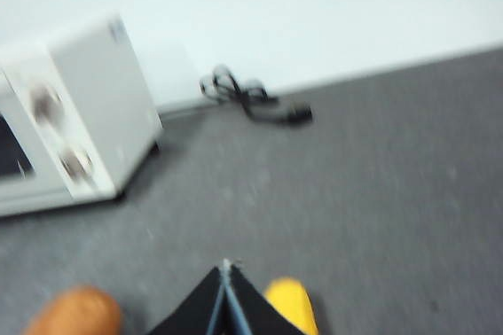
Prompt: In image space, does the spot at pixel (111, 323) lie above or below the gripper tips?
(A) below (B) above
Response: A

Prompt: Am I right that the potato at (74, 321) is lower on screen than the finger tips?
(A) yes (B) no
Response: A

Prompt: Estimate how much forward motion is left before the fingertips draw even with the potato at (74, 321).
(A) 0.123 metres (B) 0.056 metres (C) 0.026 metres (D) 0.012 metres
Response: A

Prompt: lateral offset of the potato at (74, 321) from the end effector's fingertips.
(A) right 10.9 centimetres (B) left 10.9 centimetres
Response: B

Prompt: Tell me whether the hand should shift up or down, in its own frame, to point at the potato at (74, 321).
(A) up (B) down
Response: B

